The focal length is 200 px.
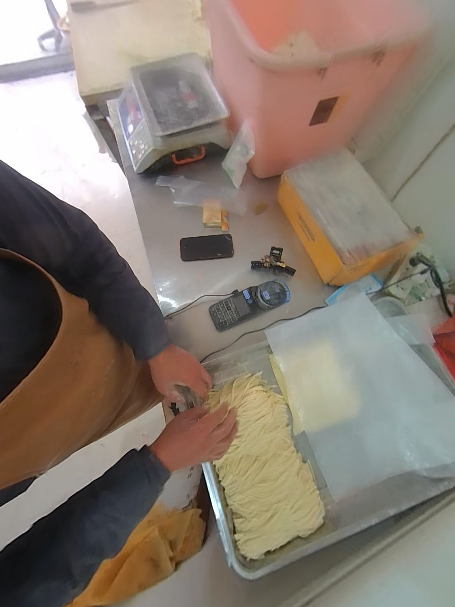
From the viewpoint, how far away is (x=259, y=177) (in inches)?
27.39

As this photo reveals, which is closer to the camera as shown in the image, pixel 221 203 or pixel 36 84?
pixel 221 203

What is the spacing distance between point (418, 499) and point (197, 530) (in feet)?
1.885

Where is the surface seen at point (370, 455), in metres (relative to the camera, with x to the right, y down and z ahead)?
(0.323, 0.345, 0.451)

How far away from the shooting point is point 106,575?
54.6 centimetres

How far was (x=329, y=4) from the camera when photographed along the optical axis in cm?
68.2

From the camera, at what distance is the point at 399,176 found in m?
0.653

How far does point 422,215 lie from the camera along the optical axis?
0.659m

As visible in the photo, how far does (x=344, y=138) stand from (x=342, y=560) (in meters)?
0.993

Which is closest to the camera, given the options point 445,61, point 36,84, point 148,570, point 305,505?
point 305,505

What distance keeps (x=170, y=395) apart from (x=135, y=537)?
58.4 centimetres

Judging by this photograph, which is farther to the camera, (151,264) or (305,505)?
(151,264)

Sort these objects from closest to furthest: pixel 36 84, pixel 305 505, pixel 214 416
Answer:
pixel 214 416
pixel 305 505
pixel 36 84

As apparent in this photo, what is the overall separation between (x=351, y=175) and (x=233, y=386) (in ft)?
2.119

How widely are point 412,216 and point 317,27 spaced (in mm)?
780

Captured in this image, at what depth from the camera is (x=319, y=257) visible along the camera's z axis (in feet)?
1.794

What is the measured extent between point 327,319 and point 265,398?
0.242m

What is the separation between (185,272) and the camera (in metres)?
0.590

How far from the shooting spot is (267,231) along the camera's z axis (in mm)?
622

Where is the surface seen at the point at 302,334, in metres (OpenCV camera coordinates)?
(0.184, 0.075, 0.484)

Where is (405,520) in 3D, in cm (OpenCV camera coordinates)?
(34.3, 41.7, 38.3)

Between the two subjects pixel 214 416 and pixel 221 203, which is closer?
pixel 214 416

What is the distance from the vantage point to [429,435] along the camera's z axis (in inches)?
16.59
